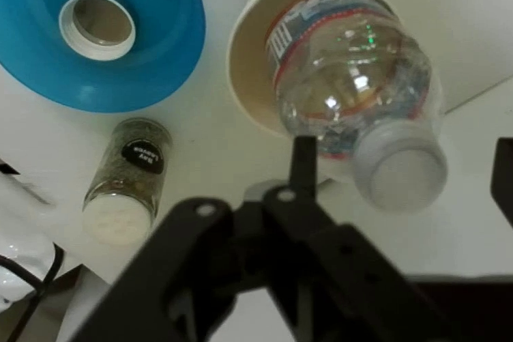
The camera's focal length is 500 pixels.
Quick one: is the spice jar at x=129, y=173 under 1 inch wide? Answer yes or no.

no

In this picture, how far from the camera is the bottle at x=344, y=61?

7.0 inches

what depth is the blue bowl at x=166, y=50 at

12.7 inches

